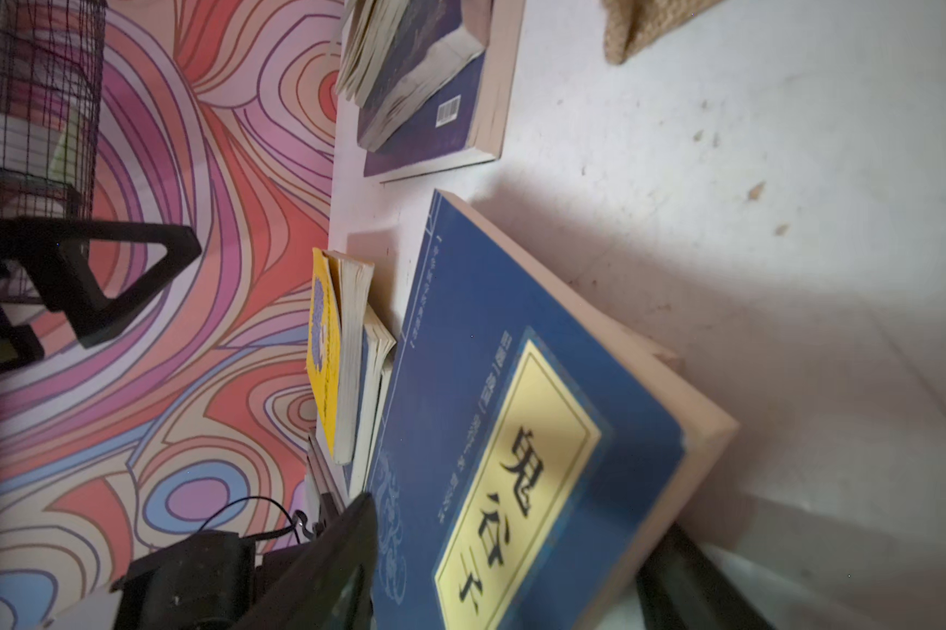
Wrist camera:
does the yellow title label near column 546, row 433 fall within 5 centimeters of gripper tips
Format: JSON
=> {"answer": true}
